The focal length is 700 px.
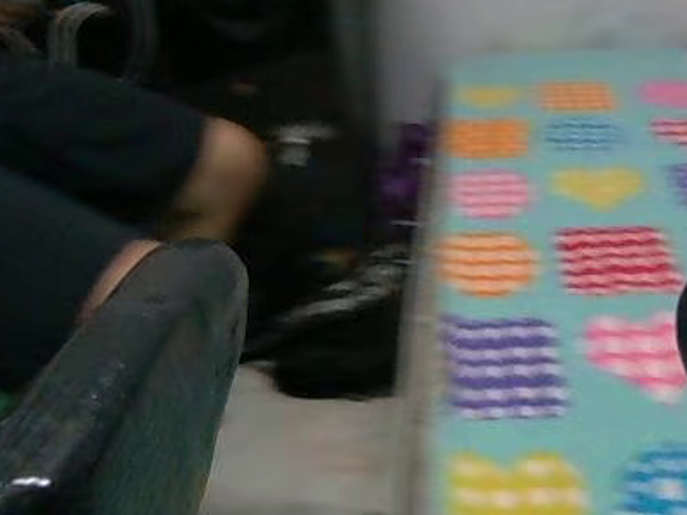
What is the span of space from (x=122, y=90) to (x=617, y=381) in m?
0.675

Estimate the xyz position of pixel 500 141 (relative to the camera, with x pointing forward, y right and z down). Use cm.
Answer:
(103.1, 23.7, -17.5)

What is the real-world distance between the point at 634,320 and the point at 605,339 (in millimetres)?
44

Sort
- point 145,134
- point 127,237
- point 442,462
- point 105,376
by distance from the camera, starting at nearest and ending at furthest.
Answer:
point 105,376 < point 442,462 < point 127,237 < point 145,134

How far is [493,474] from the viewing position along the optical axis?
0.546 metres

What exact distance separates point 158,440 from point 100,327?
1.3 cm

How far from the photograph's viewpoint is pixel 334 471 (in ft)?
3.429

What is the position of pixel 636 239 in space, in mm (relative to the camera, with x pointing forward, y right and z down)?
(786, 343, -21)

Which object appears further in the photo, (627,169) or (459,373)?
(627,169)

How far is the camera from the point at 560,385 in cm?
61.6

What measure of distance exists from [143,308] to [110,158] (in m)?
0.855

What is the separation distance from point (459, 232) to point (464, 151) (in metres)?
0.213

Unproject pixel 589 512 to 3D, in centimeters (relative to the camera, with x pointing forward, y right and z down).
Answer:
(50.3, 18.2, 18.9)

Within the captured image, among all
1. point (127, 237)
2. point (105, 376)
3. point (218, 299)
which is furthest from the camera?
point (127, 237)

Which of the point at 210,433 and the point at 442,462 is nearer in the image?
the point at 210,433

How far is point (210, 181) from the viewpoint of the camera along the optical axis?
3.051ft

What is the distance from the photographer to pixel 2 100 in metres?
0.847

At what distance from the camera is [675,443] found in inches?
21.34

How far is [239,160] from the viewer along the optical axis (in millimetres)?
936

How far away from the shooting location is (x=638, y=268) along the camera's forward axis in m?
0.739

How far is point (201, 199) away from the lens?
3.080ft

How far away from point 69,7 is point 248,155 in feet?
1.285

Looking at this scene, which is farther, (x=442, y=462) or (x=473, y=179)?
(x=473, y=179)
